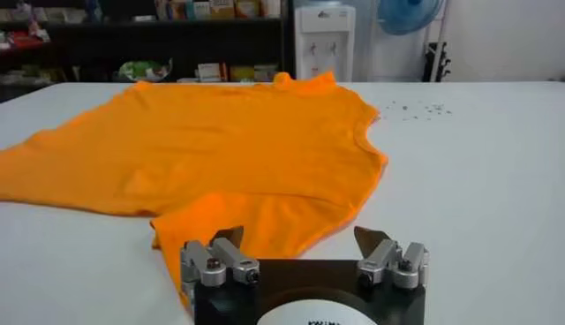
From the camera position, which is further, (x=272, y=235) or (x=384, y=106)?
(x=384, y=106)

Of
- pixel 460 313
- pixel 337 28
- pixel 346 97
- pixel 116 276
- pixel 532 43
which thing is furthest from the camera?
pixel 532 43

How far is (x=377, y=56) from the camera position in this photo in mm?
1844

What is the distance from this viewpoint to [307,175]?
1.148ft

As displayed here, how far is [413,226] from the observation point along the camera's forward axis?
27.1 centimetres

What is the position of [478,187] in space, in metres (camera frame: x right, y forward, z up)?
(0.211, 0.315, -0.026)

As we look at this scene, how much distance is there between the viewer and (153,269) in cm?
24.4

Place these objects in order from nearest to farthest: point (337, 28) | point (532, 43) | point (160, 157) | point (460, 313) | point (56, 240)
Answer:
point (460, 313) < point (56, 240) < point (160, 157) < point (337, 28) < point (532, 43)

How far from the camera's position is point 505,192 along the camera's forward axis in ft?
1.006

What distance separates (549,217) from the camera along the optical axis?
0.271 meters

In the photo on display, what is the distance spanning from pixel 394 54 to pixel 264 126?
1.655 meters

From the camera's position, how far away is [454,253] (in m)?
0.242

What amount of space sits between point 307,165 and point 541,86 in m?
0.548

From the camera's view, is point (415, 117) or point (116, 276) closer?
point (116, 276)

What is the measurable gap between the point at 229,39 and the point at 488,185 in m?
1.844

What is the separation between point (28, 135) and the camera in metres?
0.494

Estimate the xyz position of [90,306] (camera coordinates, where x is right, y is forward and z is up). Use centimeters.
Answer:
(-14.8, 21.7, -10.8)

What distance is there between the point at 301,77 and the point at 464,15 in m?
1.021

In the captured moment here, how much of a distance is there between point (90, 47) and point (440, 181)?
245.4 centimetres

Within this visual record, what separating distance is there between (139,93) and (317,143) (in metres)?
0.457

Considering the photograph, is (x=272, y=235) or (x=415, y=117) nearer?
(x=272, y=235)

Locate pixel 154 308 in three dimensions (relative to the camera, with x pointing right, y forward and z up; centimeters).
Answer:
(-9.8, 21.4, -10.8)

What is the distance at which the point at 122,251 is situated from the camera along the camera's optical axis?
263 mm
